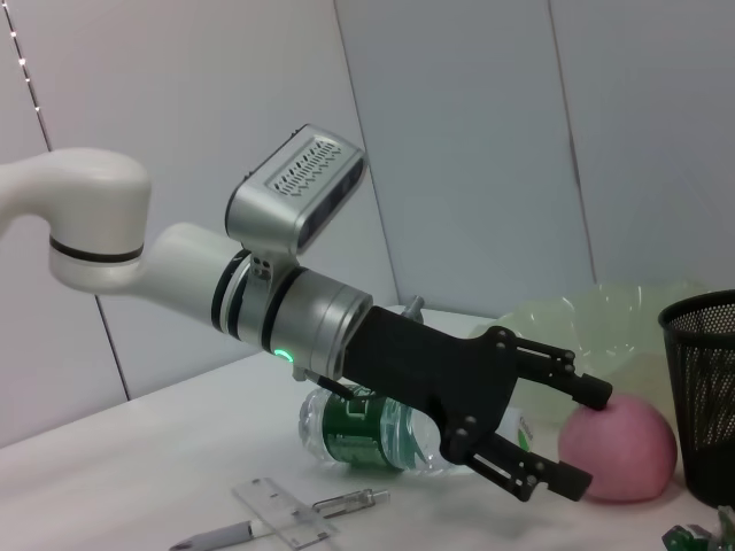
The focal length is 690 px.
[request] Quick one: depth of the spot at <363, 96>, in cm?
[reply] Depth: 96.4 cm.
[request] Quick one: depth of the peach located at <617, 449>, in cm?
[reply] Depth: 39.9 cm.
[request] Quick one: depth of the spot at <618, 45>, in cm?
[reply] Depth: 59.5 cm.
[request] Quick one: depth of the spot at <177, 325>, in cm?
[reply] Depth: 88.4 cm.
[request] Quick one: depth of the spot at <347, 243>, in cm?
[reply] Depth: 100.2 cm.
[request] Quick one: depth of the spot at <191, 84>, in cm?
[reply] Depth: 86.9 cm.
[request] From the camera's viewpoint, is the spot at <284, 465> closer in than the spot at <250, 38>?
[reply] yes
